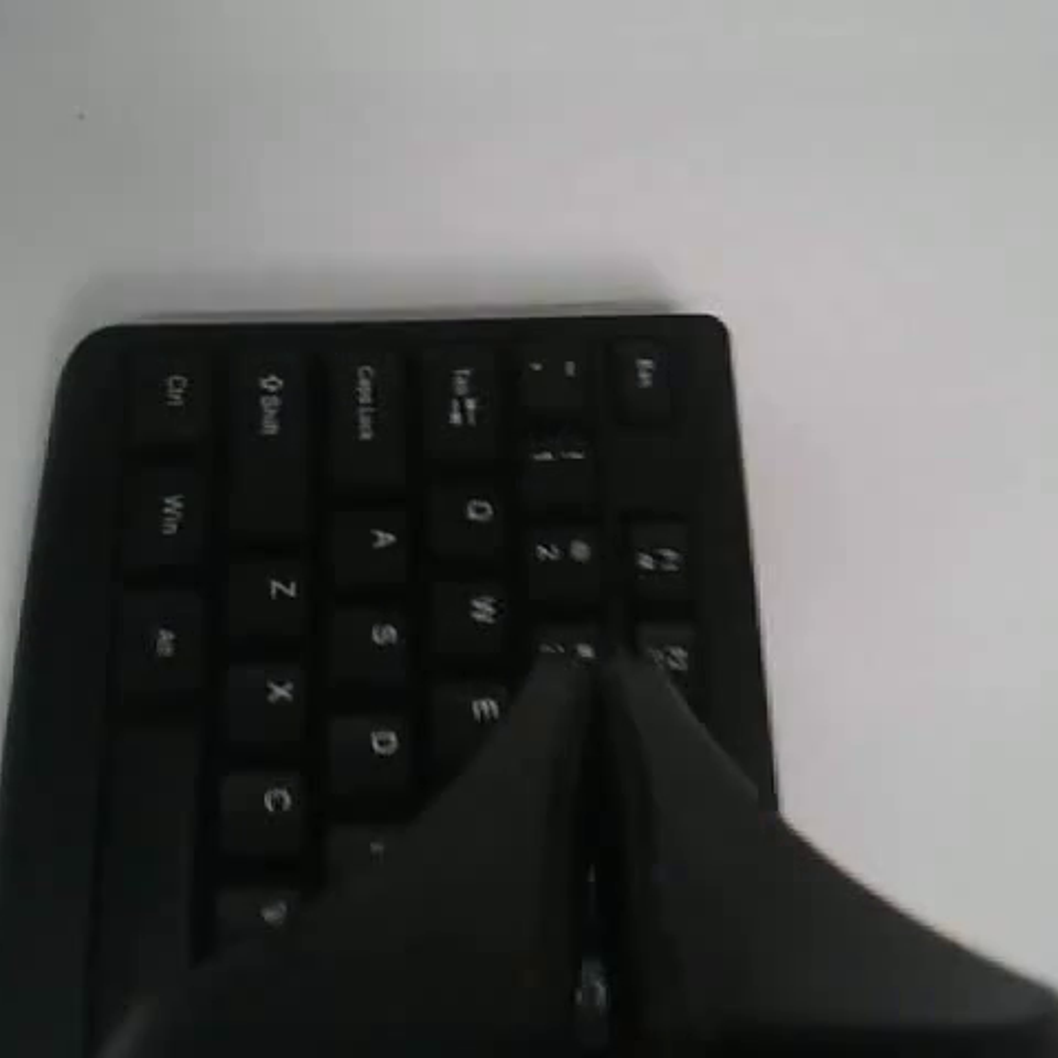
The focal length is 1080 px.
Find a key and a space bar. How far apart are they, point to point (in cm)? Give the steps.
Key: at (261, 803), depth ≈ 19.7 cm
Space bar: at (144, 942), depth ≈ 19.1 cm
Offset across the image ≈ 2.9 cm
Depth offset = 19.7 − 19.1 = 0.6 cm
Distance = √(offset across the image² + depth offset²) = √(2.9² + 0.6²) = 3.0 cm
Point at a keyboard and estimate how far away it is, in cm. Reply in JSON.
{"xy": [320, 534], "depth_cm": 21.2}
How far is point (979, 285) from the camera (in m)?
0.255
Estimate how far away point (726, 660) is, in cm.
21.1
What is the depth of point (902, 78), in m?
0.268
